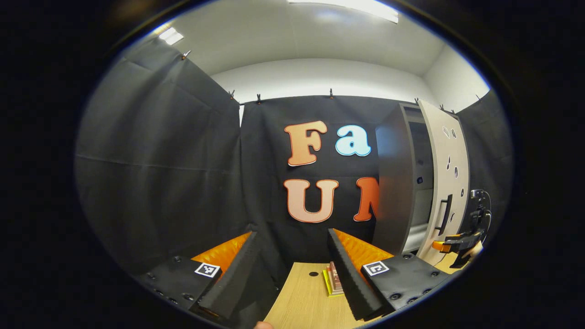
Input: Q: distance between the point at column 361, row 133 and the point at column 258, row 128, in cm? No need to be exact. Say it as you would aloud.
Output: seventy-three centimetres
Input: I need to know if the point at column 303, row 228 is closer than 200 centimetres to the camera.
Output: yes
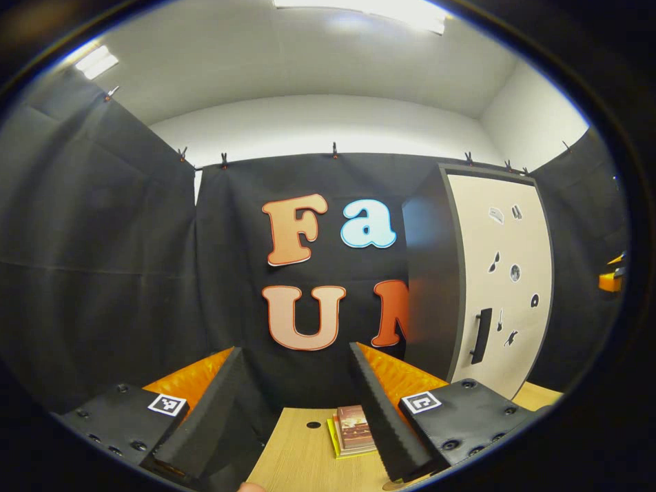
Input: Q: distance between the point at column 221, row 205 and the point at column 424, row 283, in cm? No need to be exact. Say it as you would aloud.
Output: ninety-one centimetres
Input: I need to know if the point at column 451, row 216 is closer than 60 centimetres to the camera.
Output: yes
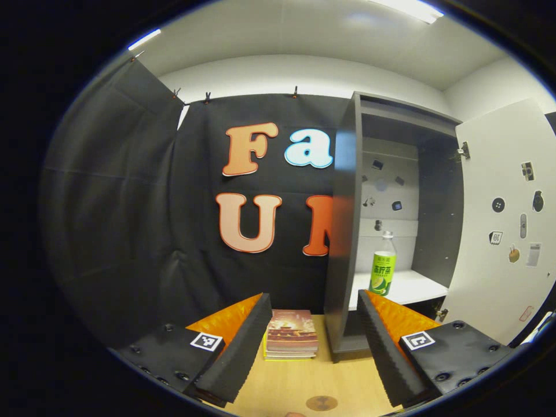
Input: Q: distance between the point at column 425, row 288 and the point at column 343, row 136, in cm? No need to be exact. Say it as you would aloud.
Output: sixty-four centimetres
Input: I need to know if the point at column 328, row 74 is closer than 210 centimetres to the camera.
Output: yes
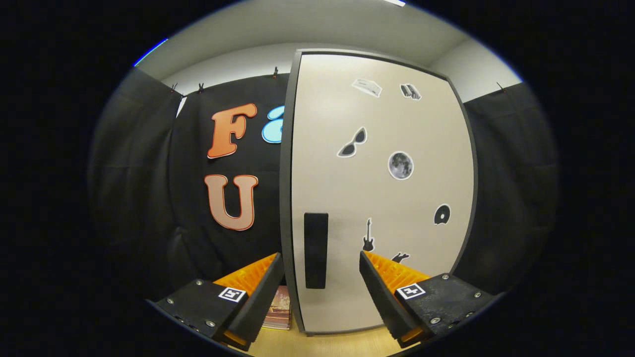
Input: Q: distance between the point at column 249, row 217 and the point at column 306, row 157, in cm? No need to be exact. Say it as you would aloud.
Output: sixty-three centimetres
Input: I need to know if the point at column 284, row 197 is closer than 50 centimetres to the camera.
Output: yes
